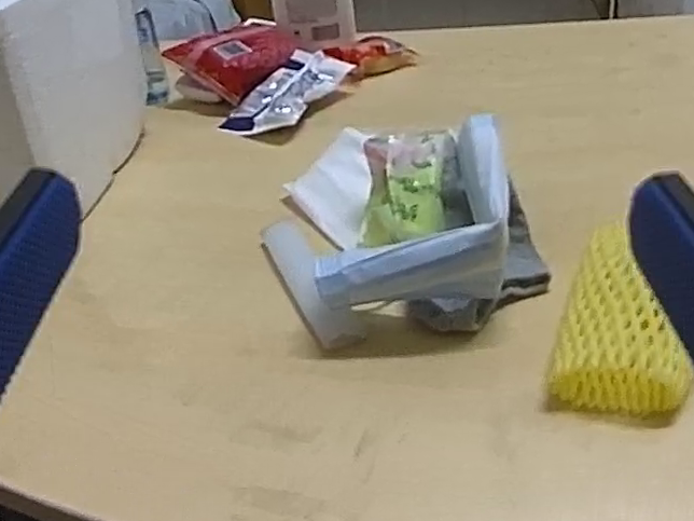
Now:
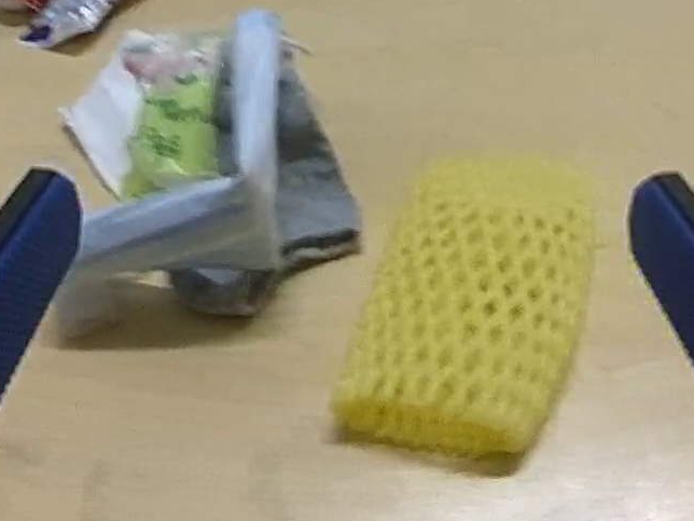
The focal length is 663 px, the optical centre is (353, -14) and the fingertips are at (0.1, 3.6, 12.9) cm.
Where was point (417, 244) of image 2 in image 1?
[602, 276]
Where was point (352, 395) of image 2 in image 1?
[568, 368]
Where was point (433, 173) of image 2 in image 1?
[603, 234]
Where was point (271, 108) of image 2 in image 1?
[505, 182]
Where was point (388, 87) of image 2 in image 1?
[555, 181]
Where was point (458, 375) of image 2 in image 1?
[640, 350]
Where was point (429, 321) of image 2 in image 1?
[618, 319]
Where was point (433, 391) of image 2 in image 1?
[625, 360]
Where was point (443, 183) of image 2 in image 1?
[614, 240]
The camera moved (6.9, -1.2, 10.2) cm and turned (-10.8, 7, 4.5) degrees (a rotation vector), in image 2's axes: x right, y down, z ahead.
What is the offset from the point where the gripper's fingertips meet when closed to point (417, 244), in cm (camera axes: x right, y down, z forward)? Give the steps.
In image 1: (602, 276)
Lens distortion: too large to triangulate
Depth ≈ 21.0 cm
Right of the camera ≈ 2.2 cm
Down from the camera ≈ 8.7 cm
Offset = (right, down, depth) - fingertips = (2.2, 8.7, 21.0) - (0.1, 3.6, 12.9) = (2.1, 5.1, 8.1) cm
Would closing now pinch that exact spot? no
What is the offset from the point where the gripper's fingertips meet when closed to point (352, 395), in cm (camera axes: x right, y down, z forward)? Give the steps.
In image 1: (568, 368)
Lens distortion: too large to triangulate
Depth ≈ 16.1 cm
Right of the camera ≈ 0.0 cm
Down from the camera ≈ 11.5 cm
Offset = (right, down, depth) - fingertips = (0.0, 11.5, 16.1) - (0.1, 3.6, 12.9) = (-0.1, 7.9, 3.2) cm
Would closing now pinch that exact spot? no
